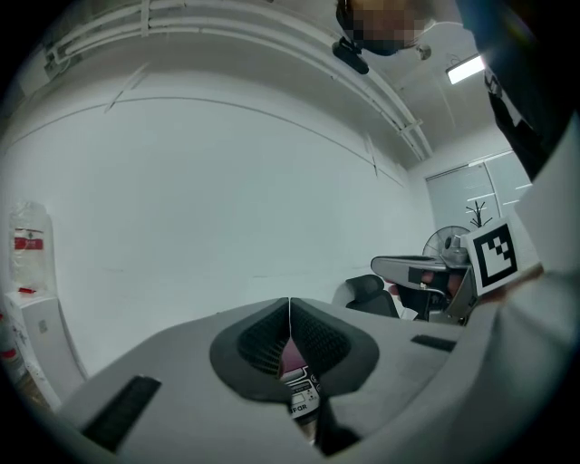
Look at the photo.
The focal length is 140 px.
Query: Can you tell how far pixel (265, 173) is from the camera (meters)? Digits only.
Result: 0.744
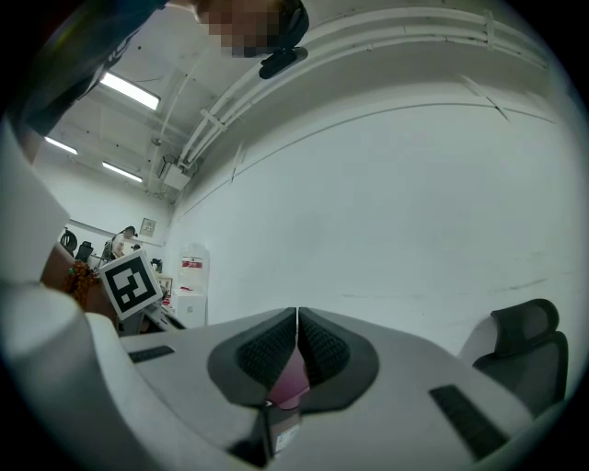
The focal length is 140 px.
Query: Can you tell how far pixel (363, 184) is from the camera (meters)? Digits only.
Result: 0.622
